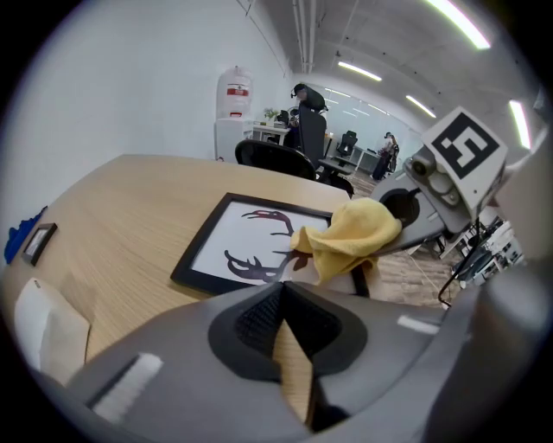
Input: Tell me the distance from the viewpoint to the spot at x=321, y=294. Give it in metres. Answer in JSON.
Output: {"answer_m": 0.083}
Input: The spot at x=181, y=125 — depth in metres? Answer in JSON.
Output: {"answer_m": 0.666}
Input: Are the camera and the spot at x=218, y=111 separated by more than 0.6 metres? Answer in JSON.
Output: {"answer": true}
